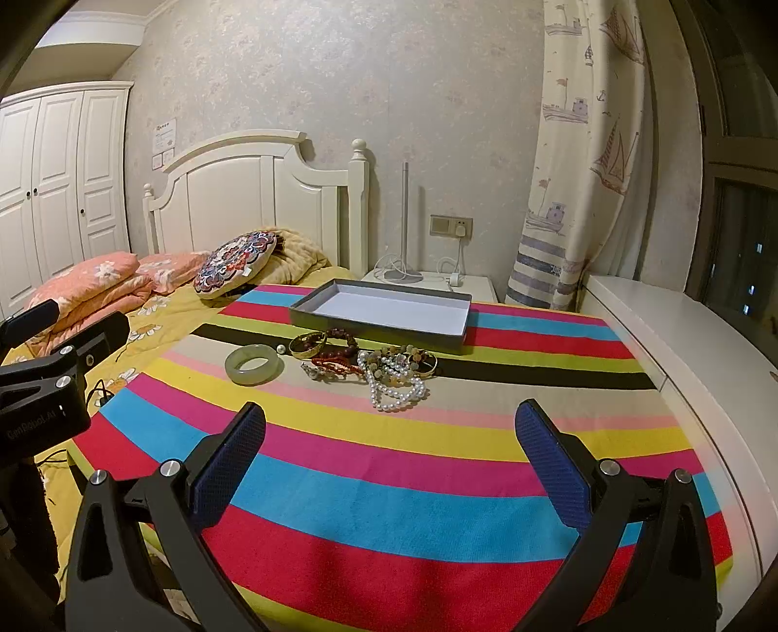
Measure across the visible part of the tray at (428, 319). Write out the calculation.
Physical span ≈ 31.0 cm
Edge pixels: (295, 303), (466, 324)
Span in the image = √((466 - 295)² + (324 - 303)²) = 172 px
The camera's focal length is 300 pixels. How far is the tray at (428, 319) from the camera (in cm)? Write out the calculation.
Distance from the camera = focal length · physical span / span in the image = 300 · 31.0 / 172 = 54.1 cm
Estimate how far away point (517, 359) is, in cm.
42.0
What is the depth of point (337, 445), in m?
0.280
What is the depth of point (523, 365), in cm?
40.7
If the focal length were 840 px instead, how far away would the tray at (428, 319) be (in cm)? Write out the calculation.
Distance from the camera = focal length · physical span / span in the image = 840 · 31.0 / 172 = 151.4 cm
